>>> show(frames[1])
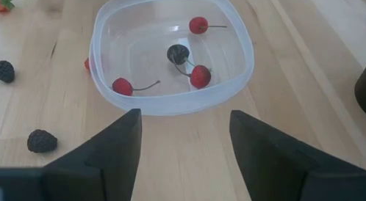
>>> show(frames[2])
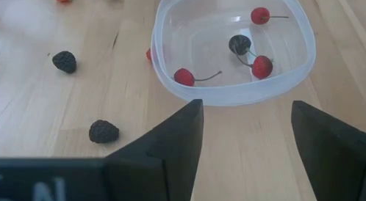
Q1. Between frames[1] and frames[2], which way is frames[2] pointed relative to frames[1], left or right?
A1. Left

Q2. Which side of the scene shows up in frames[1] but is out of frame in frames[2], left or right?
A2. Right

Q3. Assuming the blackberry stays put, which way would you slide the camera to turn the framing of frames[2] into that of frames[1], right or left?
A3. Right

